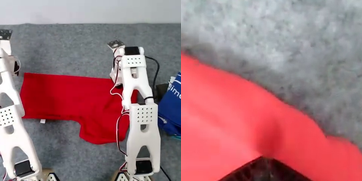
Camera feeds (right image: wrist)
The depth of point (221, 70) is 11.6 cm.
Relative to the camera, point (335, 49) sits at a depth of 11.1 cm.
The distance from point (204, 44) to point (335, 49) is 4.8 cm.
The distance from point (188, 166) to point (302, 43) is 7.2 cm.
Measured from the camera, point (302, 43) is 11.1 cm away.
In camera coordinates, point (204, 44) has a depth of 11.4 cm.
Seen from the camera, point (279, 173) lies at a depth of 11.9 cm.
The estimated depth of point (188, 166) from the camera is 13.1 cm.
